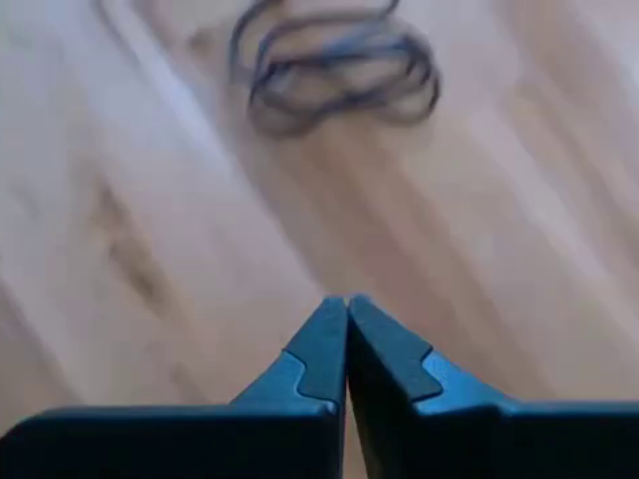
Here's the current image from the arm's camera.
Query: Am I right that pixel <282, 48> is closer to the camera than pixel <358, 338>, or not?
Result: no
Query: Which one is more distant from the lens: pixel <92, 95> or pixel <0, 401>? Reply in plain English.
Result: Pixel <92, 95>, it's more distant.
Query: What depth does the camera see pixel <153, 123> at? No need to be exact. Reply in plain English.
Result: Close to 6 inches.
